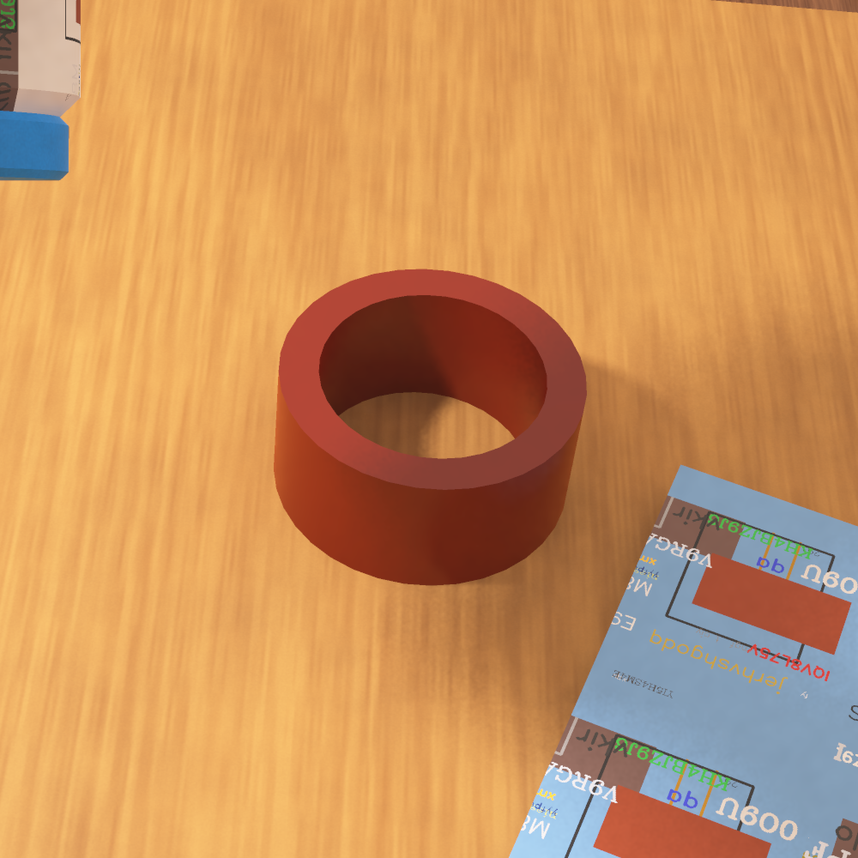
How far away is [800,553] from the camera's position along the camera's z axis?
68.9 centimetres

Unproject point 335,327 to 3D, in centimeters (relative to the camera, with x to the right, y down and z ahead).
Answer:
(-3.1, -3.4, 69.3)

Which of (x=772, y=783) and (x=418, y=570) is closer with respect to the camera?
(x=772, y=783)

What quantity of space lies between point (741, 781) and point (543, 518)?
0.374 ft

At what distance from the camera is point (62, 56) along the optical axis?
1.573 feet

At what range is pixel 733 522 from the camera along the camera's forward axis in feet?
2.283

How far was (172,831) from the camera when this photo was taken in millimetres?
609

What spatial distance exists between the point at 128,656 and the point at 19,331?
0.501ft

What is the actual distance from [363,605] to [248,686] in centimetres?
5.0

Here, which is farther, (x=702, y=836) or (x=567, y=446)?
(x=567, y=446)

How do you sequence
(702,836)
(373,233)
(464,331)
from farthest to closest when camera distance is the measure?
1. (373,233)
2. (464,331)
3. (702,836)

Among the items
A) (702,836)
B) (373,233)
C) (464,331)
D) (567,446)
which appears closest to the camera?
(702,836)

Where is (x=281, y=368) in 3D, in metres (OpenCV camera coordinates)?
(-0.048, -0.020, 0.677)

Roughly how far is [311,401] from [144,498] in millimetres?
73

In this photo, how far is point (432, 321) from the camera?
71.7 centimetres

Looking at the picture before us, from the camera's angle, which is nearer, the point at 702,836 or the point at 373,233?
the point at 702,836

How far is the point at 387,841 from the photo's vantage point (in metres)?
0.614

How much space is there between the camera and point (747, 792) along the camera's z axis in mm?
621

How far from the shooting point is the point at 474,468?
654mm

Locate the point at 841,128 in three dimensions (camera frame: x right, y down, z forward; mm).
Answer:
(175, -127, 872)

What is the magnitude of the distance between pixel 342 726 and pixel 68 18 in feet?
0.830

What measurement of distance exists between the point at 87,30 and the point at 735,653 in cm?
40.3

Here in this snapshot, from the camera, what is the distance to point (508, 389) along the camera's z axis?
0.722 metres
